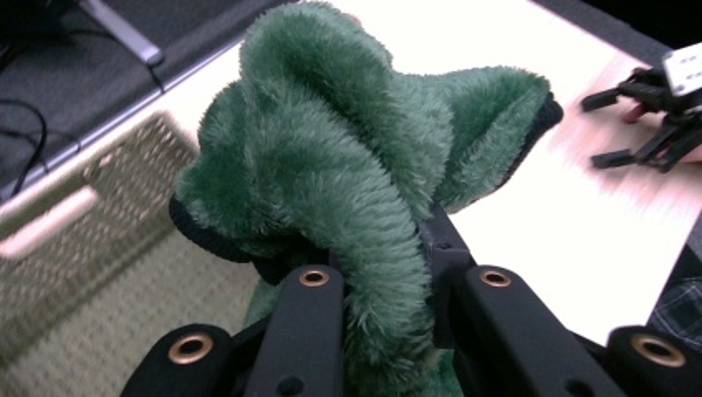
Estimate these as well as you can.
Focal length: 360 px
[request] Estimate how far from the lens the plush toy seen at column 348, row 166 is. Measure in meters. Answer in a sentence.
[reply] The camera is separated from the plush toy seen at column 348, row 166 by 0.079 meters.
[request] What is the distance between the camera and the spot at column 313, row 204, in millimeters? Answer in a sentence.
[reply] Measured from the camera, the spot at column 313, row 204 is 82 millimeters away.
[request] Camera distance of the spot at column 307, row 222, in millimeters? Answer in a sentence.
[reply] The distance between the lens and the spot at column 307, row 222 is 84 millimeters.
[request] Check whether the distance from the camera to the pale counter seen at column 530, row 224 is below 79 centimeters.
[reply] Yep.
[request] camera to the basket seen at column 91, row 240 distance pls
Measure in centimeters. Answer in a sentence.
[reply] From where the picture was taken, the basket seen at column 91, row 240 is about 35.3 centimeters away.
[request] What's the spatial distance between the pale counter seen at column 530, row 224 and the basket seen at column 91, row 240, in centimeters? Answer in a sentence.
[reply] The basket seen at column 91, row 240 lies at a distance from the pale counter seen at column 530, row 224 of about 46.9 centimeters.
